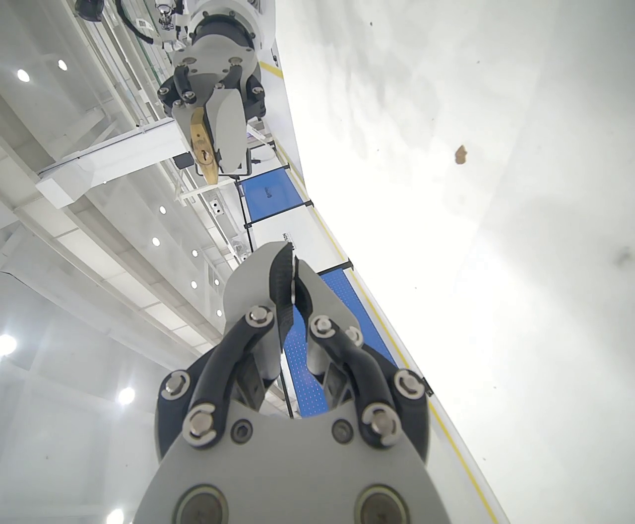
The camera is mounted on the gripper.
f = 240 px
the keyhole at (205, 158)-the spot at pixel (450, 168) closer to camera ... The keyhole at (205, 158).
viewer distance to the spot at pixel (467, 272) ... 0.212 m.
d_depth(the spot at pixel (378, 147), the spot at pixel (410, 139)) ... 0.060 m.
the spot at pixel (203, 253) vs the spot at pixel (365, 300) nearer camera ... The spot at pixel (365, 300).
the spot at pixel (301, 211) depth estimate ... 3.582 m.
